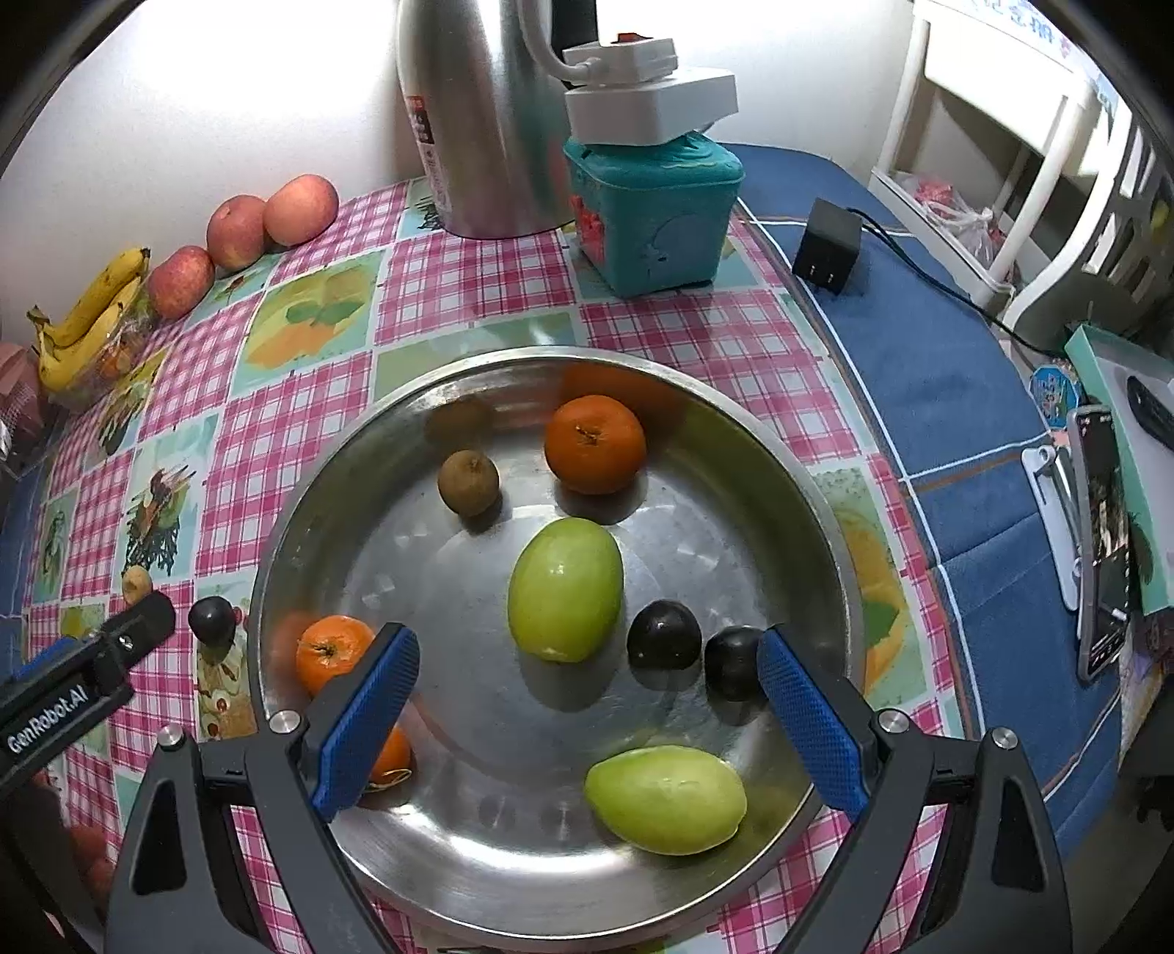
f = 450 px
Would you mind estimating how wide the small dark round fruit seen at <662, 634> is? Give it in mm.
about 26 millimeters

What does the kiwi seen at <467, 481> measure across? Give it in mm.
about 26 millimeters

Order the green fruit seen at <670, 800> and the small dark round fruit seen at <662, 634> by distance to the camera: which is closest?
the green fruit

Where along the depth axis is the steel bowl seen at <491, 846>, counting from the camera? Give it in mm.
about 134 millimeters

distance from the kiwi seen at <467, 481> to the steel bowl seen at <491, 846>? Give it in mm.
about 146 millimeters

